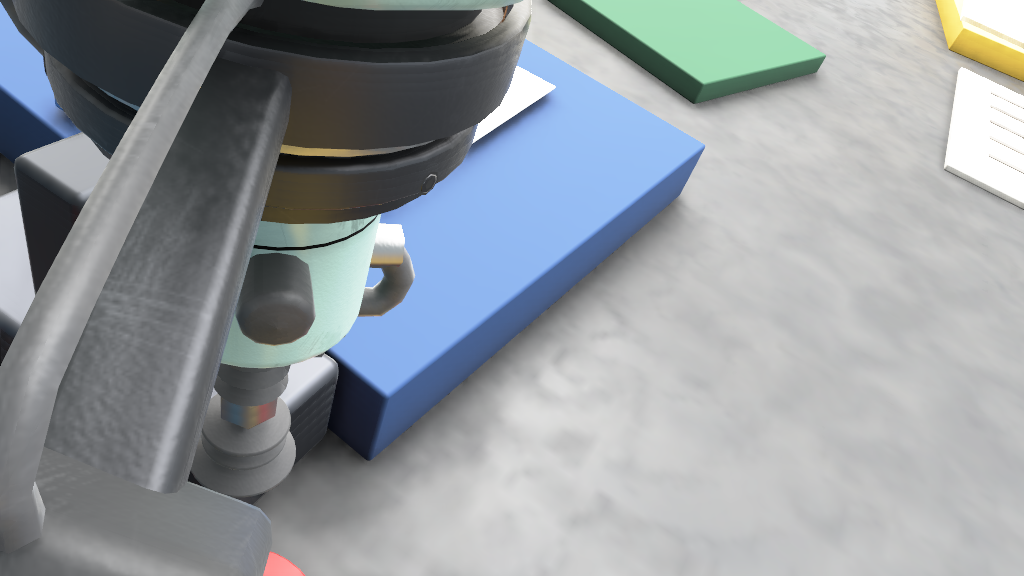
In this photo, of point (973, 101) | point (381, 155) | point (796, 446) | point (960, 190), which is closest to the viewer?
point (381, 155)

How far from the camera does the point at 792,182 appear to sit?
64.4 centimetres

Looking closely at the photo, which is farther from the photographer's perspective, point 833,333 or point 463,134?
point 833,333

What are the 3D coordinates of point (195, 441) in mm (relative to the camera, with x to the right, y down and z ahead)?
(-27, 13, 65)

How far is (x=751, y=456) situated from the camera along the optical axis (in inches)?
15.70

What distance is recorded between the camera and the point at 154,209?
71 mm

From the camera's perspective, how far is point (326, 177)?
9.9 centimetres

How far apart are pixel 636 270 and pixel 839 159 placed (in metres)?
0.329

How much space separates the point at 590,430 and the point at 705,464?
61 mm

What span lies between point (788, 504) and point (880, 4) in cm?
105.0

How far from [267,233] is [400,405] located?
0.688 feet

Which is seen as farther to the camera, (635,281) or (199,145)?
(635,281)

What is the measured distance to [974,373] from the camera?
1.686ft

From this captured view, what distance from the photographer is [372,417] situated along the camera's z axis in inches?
12.30

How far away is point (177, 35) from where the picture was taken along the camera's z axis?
81 mm

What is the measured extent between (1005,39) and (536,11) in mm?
752

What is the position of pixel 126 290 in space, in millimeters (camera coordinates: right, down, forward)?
(-33, 0, 66)

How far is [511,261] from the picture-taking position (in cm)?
38.5

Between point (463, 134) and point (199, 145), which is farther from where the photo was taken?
point (463, 134)

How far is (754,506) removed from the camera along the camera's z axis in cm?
37.5

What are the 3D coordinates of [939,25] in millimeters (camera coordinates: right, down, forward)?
(660, -405, 1183)

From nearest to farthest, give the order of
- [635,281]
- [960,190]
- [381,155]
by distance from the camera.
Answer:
[381,155] < [635,281] < [960,190]

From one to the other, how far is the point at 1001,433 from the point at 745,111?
368 millimetres
